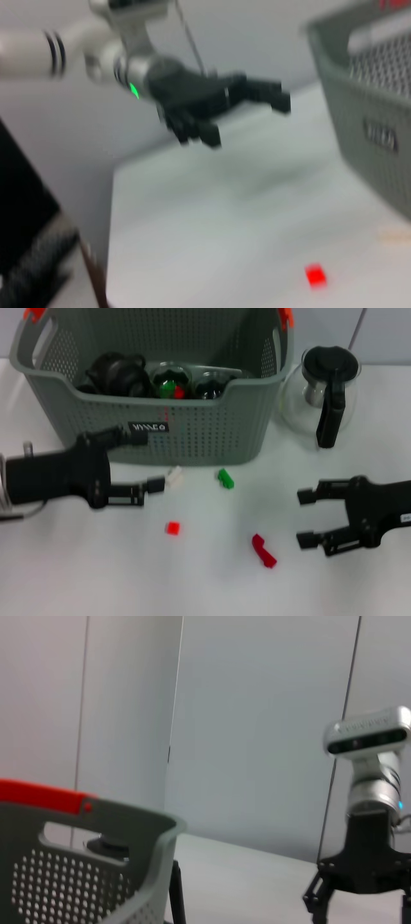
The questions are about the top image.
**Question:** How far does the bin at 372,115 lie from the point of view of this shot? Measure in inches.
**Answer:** Approximately 14.1 inches

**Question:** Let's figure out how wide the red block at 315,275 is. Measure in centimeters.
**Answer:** Approximately 1.7 centimeters

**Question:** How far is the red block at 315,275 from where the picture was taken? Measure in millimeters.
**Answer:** Approximately 376 millimeters

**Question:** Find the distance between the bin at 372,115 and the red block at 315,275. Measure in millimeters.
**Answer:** Approximately 160 millimeters

